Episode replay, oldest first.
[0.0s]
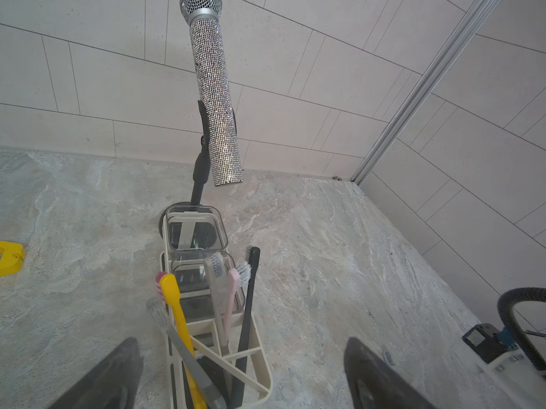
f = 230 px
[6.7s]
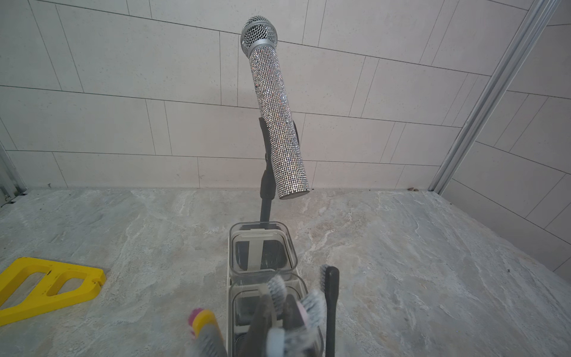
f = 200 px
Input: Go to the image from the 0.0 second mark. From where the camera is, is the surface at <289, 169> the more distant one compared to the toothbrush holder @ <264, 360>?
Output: yes
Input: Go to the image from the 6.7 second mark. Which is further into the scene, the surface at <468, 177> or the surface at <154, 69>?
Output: Of the surface at <468, 177> and the surface at <154, 69>, the more remote from the camera is the surface at <468, 177>.
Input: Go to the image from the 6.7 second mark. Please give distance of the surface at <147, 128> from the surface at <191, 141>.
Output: As the crow flies, the surface at <147, 128> to the surface at <191, 141> is 0.09 metres.
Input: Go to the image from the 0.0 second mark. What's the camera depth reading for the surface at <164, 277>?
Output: The camera sees the surface at <164, 277> at a depth of 0.16 metres.
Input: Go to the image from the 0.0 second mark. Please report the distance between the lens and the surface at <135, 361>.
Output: The camera is separated from the surface at <135, 361> by 0.08 metres.
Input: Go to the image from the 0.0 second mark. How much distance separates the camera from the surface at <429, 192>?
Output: Looking through the camera, the surface at <429, 192> is about 0.71 metres away.
